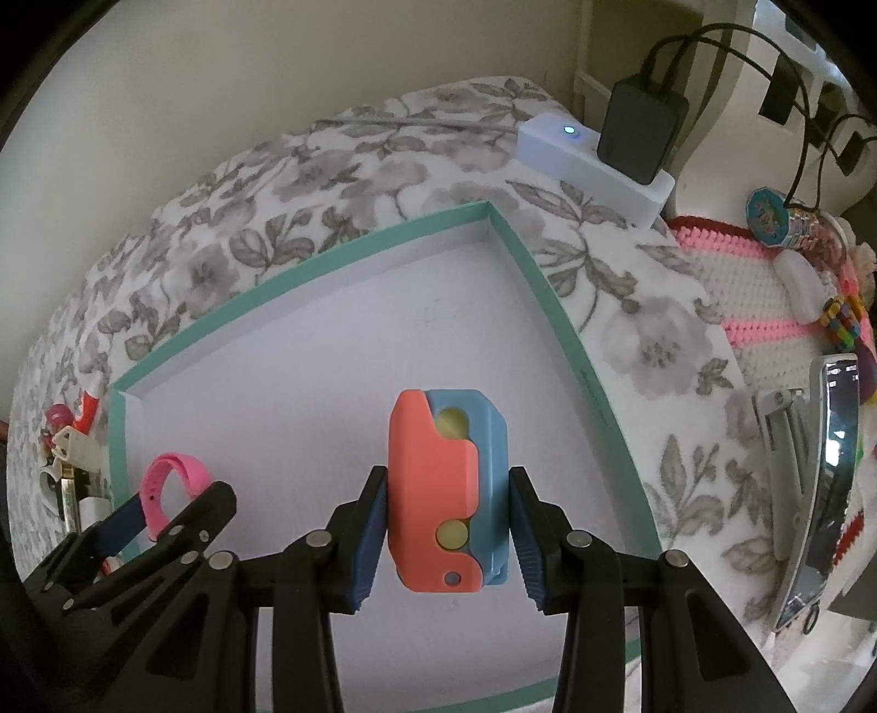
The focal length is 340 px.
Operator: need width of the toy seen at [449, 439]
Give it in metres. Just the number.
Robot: 0.039
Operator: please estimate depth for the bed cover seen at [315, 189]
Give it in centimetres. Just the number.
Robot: 22.2
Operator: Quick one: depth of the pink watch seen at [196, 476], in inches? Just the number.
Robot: 5.2
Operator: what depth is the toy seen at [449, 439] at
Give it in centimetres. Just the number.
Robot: 11.0
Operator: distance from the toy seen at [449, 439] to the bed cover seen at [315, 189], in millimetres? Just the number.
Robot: 233
